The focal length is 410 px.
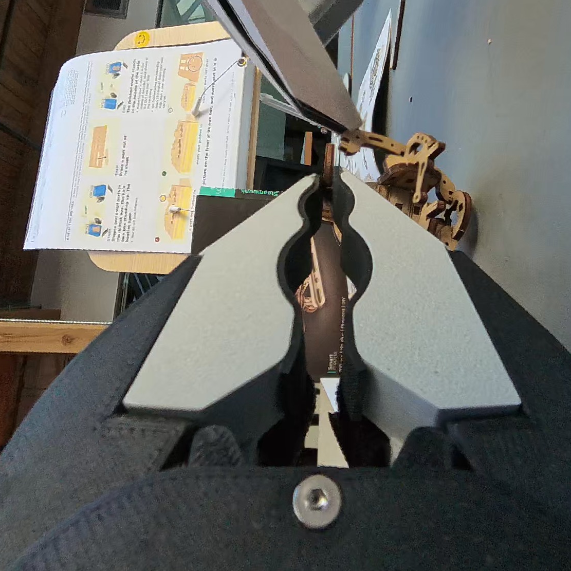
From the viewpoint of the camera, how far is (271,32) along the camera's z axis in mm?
126

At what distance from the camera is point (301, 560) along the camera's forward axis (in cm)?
5.2

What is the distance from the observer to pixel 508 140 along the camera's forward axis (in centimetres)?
12.7

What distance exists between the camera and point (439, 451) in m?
0.061

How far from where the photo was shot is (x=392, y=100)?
0.916 feet

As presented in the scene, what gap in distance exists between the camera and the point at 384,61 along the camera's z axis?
0.955 ft

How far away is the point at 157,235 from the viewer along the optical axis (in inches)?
21.59

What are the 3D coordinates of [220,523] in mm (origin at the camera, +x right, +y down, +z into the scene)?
(-7, 27, 55)

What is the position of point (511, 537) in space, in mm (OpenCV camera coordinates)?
(26, 28, 50)

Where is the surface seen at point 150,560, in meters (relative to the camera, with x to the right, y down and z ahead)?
(-0.014, 0.029, 0.054)

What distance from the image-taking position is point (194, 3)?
433.0cm

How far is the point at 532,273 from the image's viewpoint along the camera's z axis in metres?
0.117
